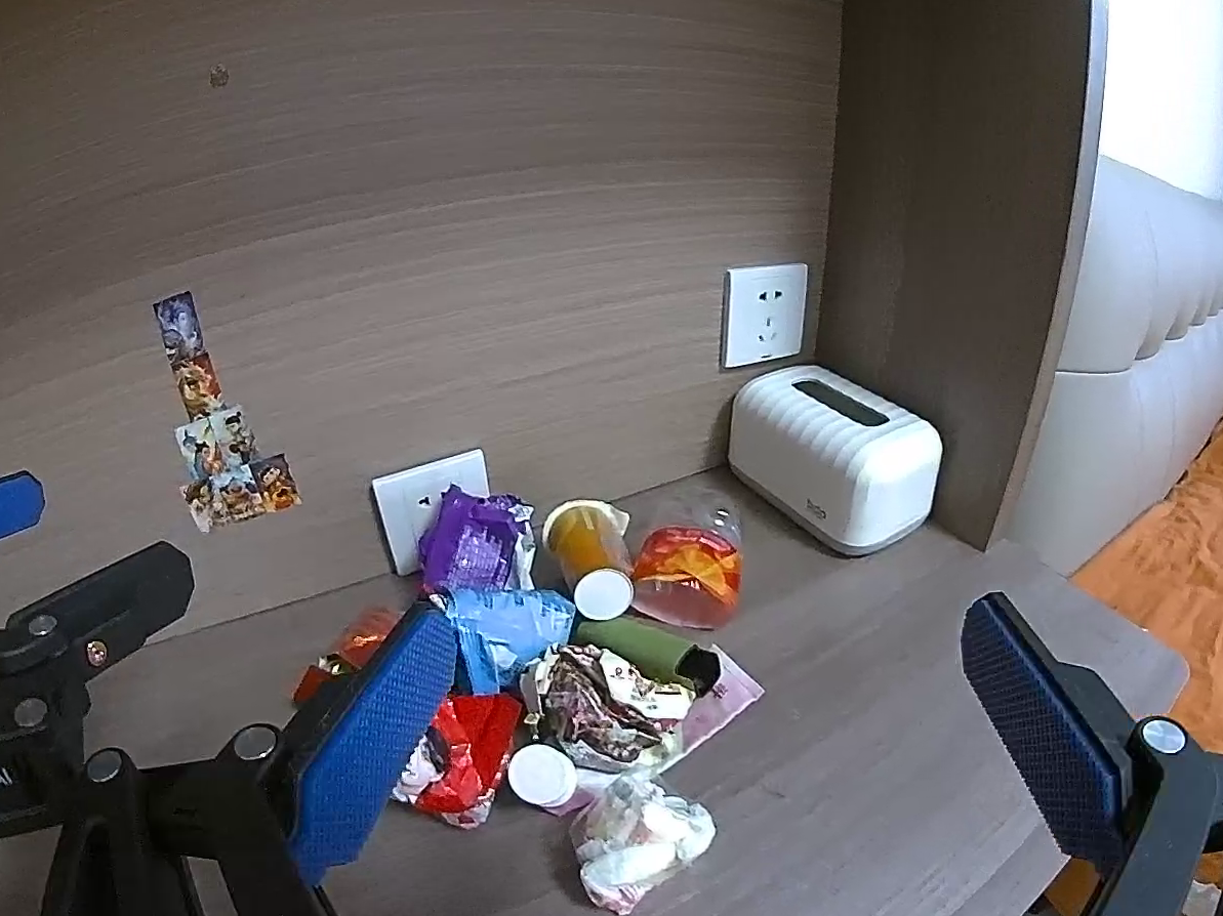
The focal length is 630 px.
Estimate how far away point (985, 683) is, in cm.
9.9
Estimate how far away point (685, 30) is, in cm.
38.1
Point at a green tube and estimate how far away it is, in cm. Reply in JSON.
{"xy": [647, 646], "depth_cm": 34.7}
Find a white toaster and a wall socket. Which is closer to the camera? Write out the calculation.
White toaster: at (832, 455), depth ~ 45.6 cm
Wall socket: at (766, 313), depth ~ 53.2 cm
Comparison: 45.6 < 53.2
Closer: white toaster
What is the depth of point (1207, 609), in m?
0.73
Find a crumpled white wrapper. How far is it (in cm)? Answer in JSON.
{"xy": [643, 835], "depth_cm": 23.9}
